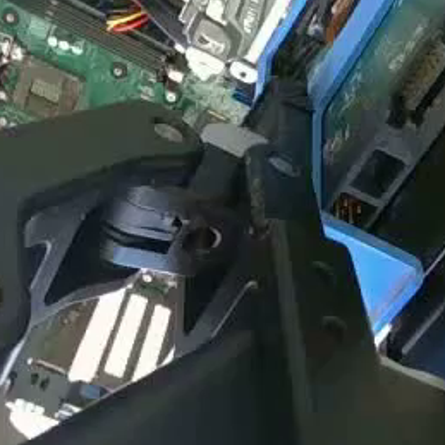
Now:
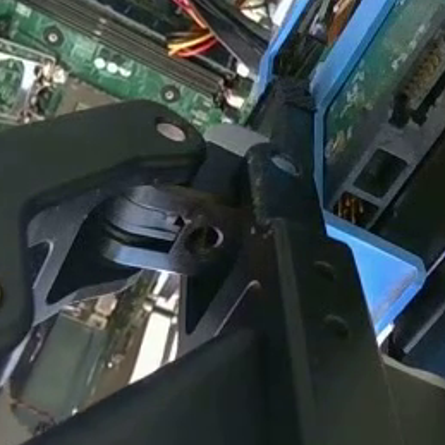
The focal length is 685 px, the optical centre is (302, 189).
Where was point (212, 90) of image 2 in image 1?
[154, 66]
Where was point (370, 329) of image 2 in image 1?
on the gripper
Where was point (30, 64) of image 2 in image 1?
out of view
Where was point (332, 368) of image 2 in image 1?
on the gripper
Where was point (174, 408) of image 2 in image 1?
on the gripper
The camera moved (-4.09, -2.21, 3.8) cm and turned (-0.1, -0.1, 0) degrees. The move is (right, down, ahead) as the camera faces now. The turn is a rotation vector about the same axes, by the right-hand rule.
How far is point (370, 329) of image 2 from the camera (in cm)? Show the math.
In image 1: it moves with the camera, so can't triangulate
Depth by eye ≈ 8.3 cm
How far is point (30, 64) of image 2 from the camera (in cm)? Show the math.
In image 1: out of view, so can't triangulate
Depth by eye ≈ 40.2 cm
